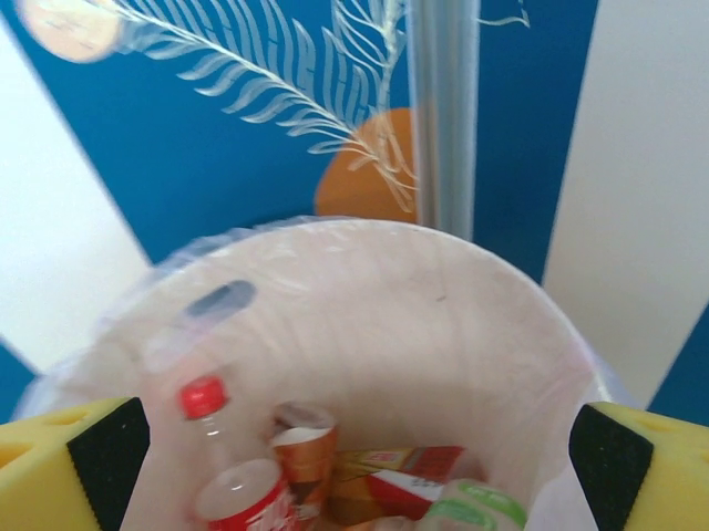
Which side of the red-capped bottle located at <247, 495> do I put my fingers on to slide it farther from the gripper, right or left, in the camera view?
Right.
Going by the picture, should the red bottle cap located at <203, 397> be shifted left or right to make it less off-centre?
Right.
